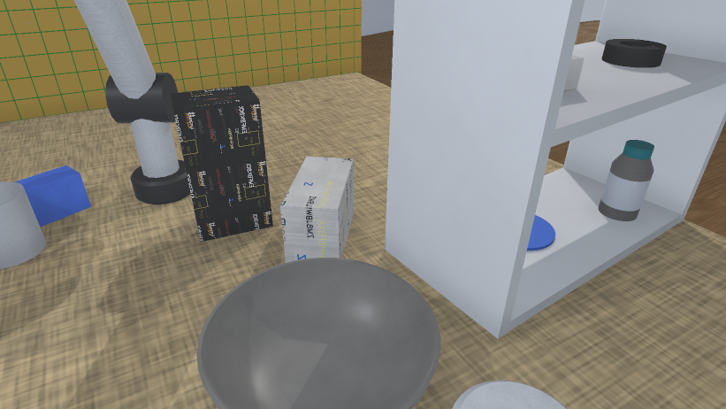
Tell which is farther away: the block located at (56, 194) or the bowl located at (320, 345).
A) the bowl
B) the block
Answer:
B
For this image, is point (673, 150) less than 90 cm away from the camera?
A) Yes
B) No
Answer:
A
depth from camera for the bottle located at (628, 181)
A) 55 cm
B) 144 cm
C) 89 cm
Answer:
A
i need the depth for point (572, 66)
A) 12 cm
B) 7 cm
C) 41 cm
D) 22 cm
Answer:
C
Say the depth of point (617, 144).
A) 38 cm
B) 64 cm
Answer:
B
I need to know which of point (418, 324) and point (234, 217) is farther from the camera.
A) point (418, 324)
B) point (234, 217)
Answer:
B
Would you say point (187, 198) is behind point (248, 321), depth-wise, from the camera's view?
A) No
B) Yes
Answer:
B
